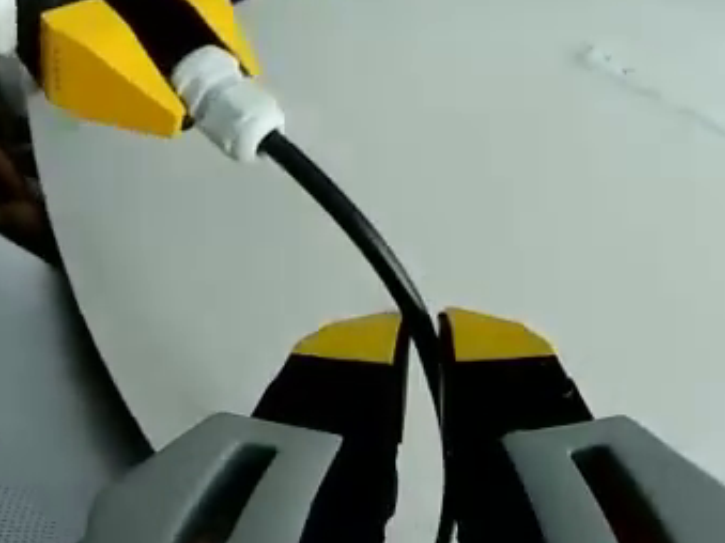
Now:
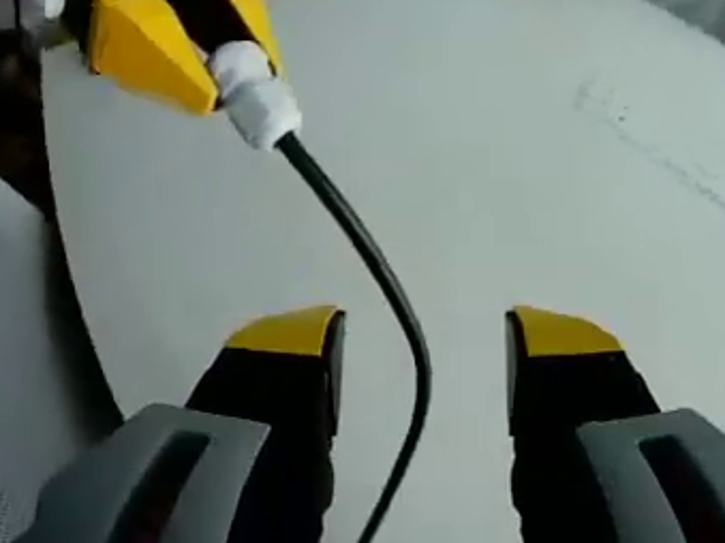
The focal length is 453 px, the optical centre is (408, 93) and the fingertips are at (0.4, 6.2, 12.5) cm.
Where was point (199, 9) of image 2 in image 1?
[159, 21]
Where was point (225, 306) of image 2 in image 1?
[245, 324]
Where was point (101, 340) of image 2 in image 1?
[122, 379]
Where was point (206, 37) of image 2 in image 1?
[167, 50]
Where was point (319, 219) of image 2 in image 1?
[315, 215]
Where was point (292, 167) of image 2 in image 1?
[281, 167]
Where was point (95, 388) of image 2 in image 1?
[123, 426]
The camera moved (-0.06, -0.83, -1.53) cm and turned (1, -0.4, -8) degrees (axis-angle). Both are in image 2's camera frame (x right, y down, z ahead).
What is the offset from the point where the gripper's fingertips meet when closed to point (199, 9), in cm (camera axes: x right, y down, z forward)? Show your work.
Same point in image 1: (159, 21)
Lens distortion: too large to triangulate
Estimated depth ~ 14.7 cm
Right of the camera ~ -7.4 cm
Down from the camera ~ -3.0 cm
Offset = (right, down, depth) - fingertips = (-7.4, -3.0, 14.7) - (0.4, 6.2, 12.5) = (-7.8, -9.2, 2.2) cm
Is that point where the fingertips would close? no
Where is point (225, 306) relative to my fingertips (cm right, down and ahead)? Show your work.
Same point in image 1: (245, 324)
Lens distortion: too large to triangulate
Estimated depth ~ 27.2 cm
Right of the camera ~ -12.7 cm
Down from the camera ~ 14.9 cm
Offset = (right, down, depth) - fingertips = (-12.7, 14.9, 27.2) - (0.4, 6.2, 12.5) = (-13.1, 8.7, 14.7) cm
Is that point where the fingertips would close? no
